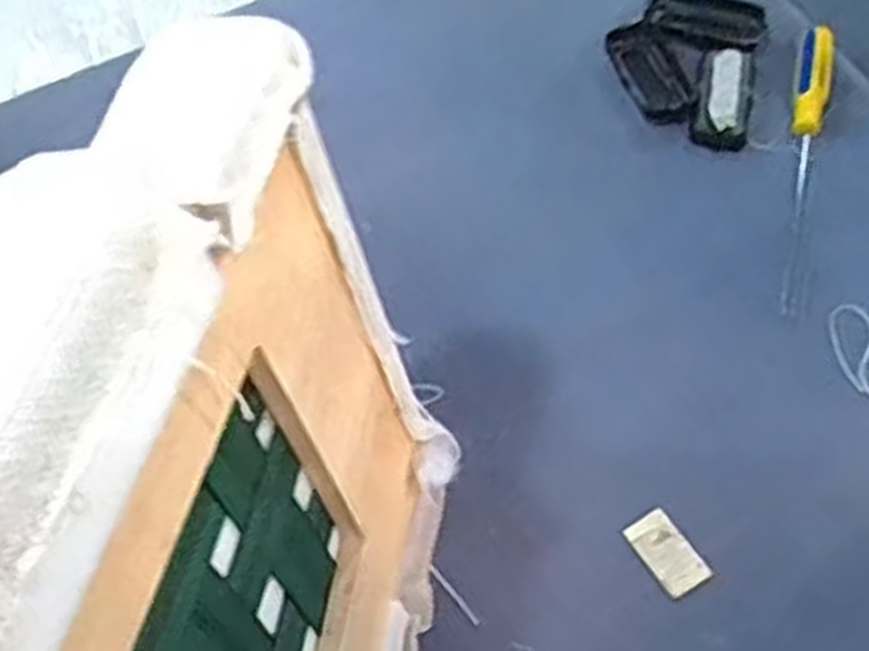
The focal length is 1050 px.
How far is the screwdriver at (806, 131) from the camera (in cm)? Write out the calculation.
Edge pixels: (822, 25), (782, 314)
Real size across the line of sight ≈ 25.1 cm
Size in the image = √((822 - 782)² + (314 - 25)²) = 292 px
Depth = focal length · real size / size in the image = 1050 · 25.1 / 292 = 90.3 cm
